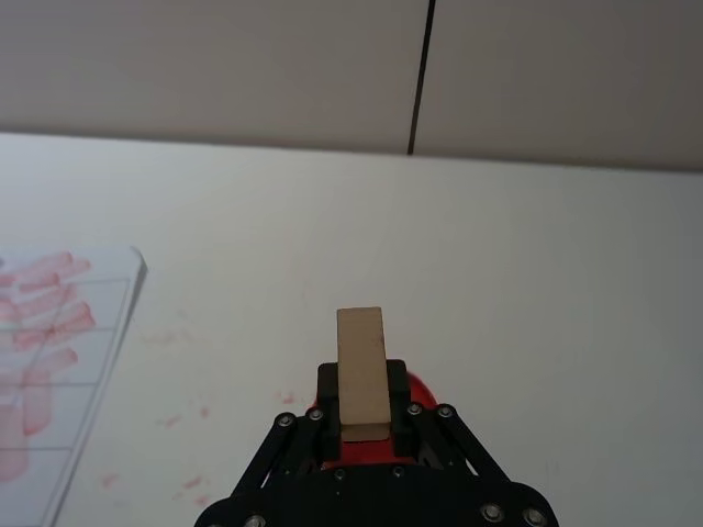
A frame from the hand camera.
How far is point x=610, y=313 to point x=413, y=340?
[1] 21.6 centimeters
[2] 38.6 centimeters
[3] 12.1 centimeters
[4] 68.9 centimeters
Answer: [3] 12.1 centimeters
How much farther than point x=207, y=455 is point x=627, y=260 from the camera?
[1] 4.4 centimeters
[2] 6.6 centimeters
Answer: [2] 6.6 centimeters
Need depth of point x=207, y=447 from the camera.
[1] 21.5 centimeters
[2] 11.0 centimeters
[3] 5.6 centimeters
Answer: [1] 21.5 centimeters
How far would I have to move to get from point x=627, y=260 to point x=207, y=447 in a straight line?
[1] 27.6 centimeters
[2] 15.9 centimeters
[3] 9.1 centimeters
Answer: [1] 27.6 centimeters
